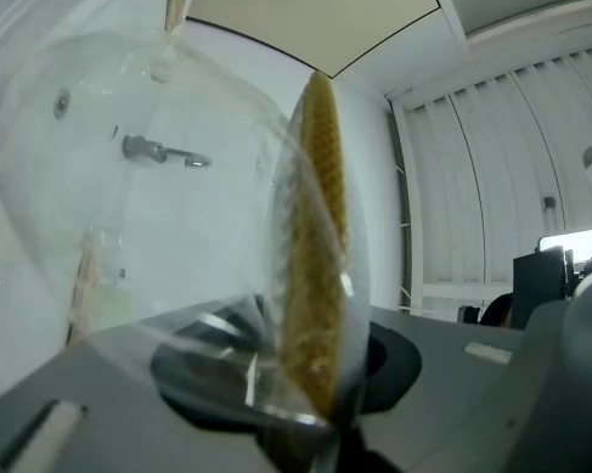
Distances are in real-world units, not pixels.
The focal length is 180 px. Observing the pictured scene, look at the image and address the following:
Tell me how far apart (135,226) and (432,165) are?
2.073 meters

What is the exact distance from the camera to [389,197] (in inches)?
55.92

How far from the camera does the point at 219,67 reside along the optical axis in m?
0.543

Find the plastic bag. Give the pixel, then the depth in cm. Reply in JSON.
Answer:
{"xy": [140, 265], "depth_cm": 43.3}

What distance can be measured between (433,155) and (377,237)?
1.037m

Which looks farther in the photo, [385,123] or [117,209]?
[385,123]

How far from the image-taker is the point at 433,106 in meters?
1.323

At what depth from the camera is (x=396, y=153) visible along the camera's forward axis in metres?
1.610

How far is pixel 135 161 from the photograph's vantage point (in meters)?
0.401

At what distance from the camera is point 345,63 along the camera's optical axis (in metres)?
0.884

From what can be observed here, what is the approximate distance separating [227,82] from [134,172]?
1.742 ft

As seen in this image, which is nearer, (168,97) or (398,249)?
(168,97)

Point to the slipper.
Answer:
(315, 265)

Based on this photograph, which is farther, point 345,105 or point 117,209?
point 345,105

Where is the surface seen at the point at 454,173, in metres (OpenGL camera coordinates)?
(1.382, 0.496, -1.259)

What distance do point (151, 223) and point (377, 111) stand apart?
1986 mm

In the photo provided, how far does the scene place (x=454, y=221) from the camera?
1283 mm

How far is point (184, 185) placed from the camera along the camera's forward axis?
509mm

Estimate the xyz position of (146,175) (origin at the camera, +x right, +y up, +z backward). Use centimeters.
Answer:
(-45.3, 17.1, -43.4)
